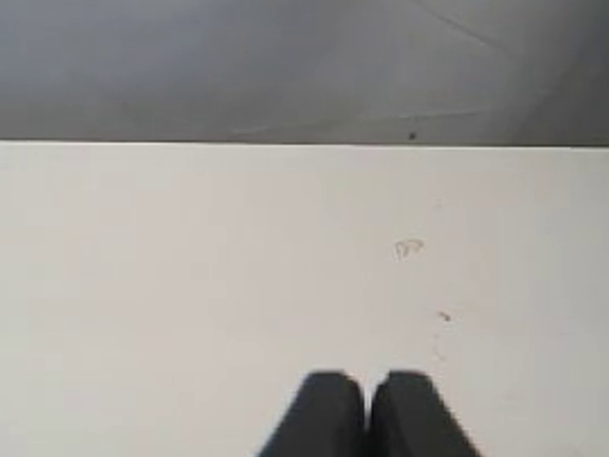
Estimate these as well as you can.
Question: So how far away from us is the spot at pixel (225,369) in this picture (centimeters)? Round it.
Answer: Around 49 centimeters.

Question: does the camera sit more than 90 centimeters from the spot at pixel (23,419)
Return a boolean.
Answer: false

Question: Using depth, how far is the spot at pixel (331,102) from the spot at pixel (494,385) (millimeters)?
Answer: approx 563 millimeters

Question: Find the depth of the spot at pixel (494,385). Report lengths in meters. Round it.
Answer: Approximately 0.48 meters.

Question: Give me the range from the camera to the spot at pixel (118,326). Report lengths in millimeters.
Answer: Roughly 526 millimeters.

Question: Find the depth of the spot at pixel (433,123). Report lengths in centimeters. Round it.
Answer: I'd estimate 102 centimeters.

